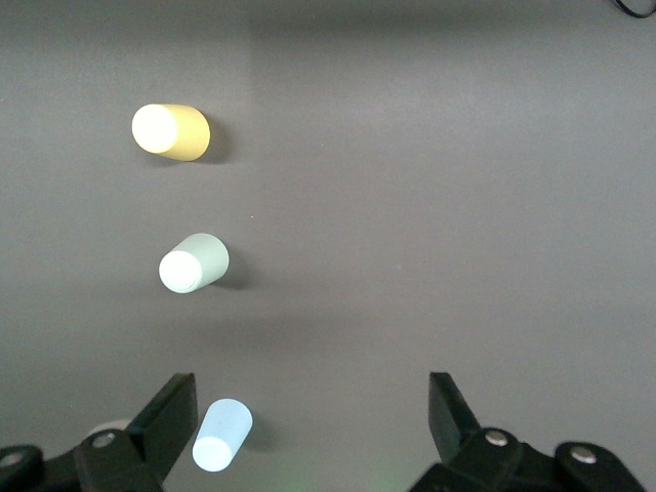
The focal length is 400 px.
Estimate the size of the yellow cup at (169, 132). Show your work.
Physical size ≈ 10.1 cm
Edge pixels: (132, 132), (209, 132)
Size in pixels = 209 − 132 = 77 px
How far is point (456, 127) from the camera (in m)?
0.532
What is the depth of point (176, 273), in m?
0.497
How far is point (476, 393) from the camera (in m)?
0.612
